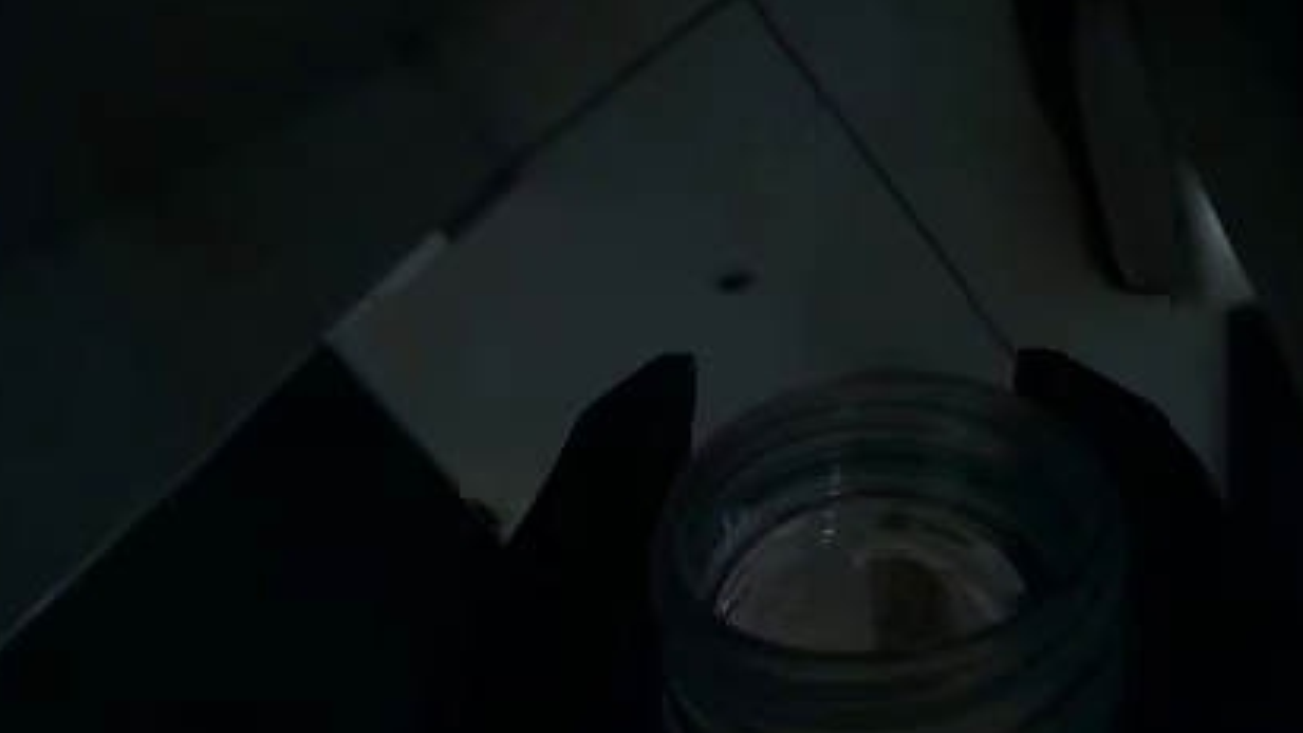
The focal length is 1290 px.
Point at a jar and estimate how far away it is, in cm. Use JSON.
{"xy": [886, 560], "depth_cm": 8.9}
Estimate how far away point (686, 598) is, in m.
0.08
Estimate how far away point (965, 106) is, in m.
0.62
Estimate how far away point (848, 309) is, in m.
0.67
